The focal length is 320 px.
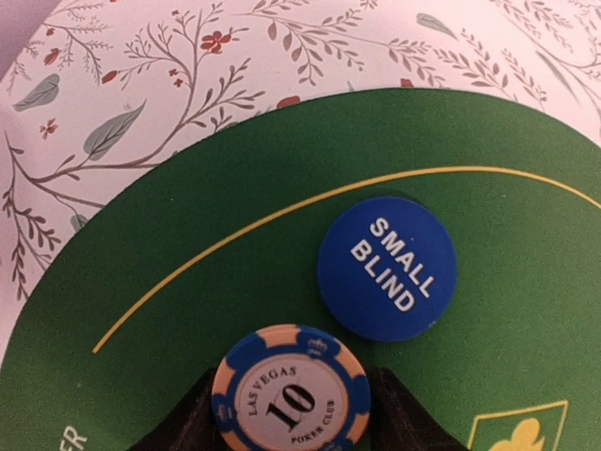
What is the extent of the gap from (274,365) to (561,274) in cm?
12.4

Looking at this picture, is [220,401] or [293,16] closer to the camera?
[220,401]

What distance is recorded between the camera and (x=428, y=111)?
0.381 feet

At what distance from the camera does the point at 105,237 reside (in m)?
0.103

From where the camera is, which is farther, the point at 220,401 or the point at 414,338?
the point at 414,338

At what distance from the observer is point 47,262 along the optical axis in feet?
0.333

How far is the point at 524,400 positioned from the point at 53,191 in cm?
21.4

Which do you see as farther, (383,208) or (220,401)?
(383,208)

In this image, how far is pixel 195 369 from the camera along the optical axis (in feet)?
0.313

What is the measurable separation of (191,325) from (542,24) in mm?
253

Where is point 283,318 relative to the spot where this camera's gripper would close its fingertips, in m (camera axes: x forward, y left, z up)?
(0.006, 0.005, 0.021)

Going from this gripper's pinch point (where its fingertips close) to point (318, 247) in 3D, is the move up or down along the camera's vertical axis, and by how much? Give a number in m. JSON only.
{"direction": "up", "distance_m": 0.043}

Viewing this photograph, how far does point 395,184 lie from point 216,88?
0.256 feet

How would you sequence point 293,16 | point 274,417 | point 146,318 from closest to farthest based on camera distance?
1. point 274,417
2. point 146,318
3. point 293,16

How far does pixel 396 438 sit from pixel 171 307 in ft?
0.260

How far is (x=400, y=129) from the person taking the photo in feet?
0.374

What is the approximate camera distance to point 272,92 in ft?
0.384

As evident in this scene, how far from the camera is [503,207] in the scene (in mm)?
109

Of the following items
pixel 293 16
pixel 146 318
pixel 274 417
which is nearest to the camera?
pixel 274 417

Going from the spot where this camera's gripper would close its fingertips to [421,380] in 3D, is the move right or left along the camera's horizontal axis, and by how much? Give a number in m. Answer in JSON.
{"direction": "right", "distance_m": 0.042}

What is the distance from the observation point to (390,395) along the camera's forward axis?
0.244 feet

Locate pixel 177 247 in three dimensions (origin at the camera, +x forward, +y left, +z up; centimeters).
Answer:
(10.3, 4.1, -0.9)

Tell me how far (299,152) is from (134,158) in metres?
0.063

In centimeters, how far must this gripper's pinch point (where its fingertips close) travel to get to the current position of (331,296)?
3.0

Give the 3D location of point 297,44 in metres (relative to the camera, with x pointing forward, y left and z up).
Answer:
(0.122, 0.000, 0.075)

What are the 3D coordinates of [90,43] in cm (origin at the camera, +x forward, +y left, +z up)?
(12.2, 10.6, 9.1)

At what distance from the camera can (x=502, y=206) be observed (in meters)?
0.109
